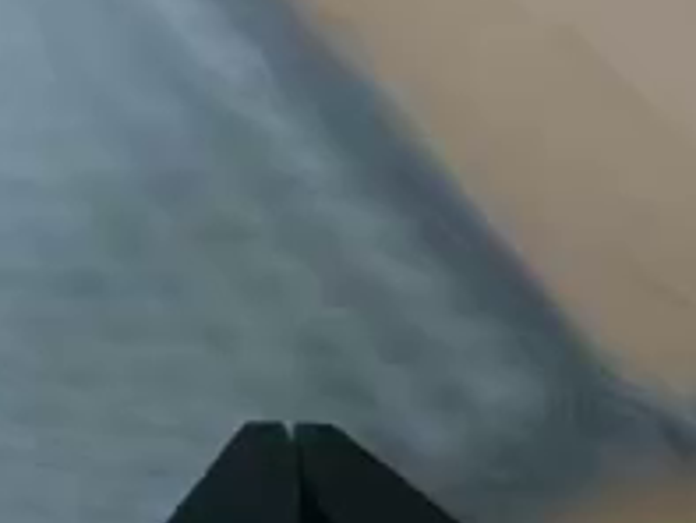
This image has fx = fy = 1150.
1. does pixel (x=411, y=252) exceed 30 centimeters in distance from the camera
no
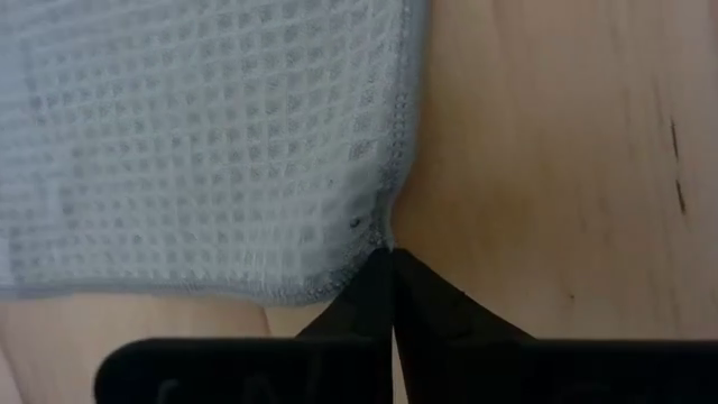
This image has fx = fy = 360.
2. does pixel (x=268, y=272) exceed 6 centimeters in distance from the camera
yes
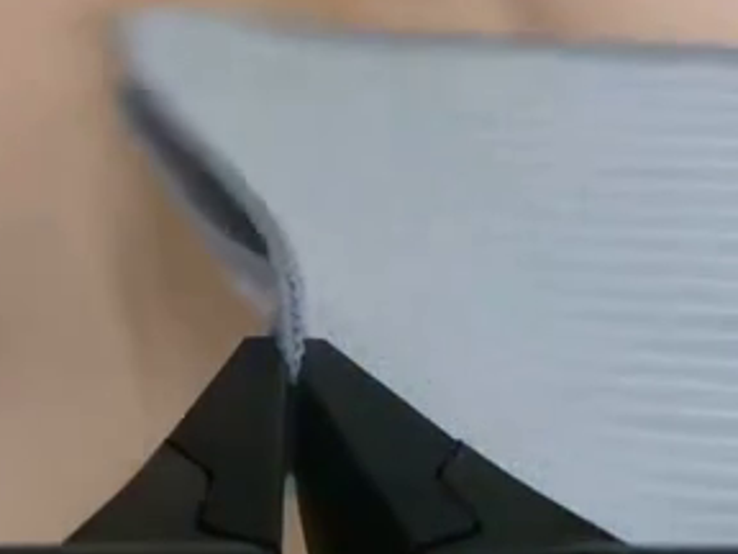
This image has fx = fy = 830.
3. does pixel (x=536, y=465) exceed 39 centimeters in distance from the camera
no
